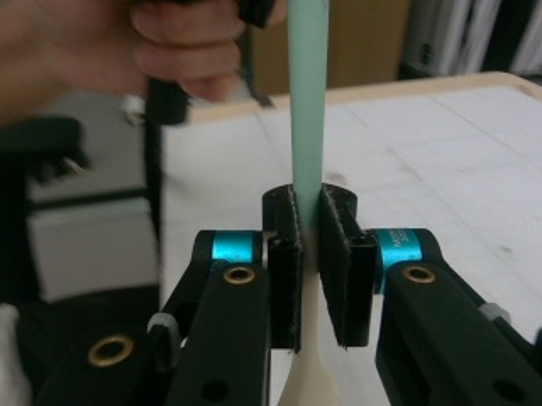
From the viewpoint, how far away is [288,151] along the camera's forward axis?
0.424 m

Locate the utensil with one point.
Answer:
(309, 93)

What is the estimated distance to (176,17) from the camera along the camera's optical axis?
17.2 cm

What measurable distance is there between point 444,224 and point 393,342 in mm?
269

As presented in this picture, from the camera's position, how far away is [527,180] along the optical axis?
356mm

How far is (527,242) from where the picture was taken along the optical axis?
0.288 metres

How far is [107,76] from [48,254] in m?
1.190

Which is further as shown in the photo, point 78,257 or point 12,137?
point 78,257

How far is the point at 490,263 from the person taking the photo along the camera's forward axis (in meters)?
0.272

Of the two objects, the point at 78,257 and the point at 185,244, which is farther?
the point at 78,257

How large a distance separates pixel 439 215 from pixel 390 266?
27.4 cm

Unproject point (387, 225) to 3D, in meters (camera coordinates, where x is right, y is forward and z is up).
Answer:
(0.096, 0.308, -0.019)

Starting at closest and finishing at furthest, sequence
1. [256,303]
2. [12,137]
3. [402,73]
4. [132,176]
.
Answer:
[256,303]
[12,137]
[132,176]
[402,73]

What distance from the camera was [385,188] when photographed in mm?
351

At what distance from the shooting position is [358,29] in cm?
177.7

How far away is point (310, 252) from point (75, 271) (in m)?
1.215

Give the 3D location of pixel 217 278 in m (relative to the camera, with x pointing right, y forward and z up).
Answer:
(-0.010, 0.068, -0.014)

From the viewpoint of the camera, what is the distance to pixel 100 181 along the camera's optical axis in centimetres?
153.8
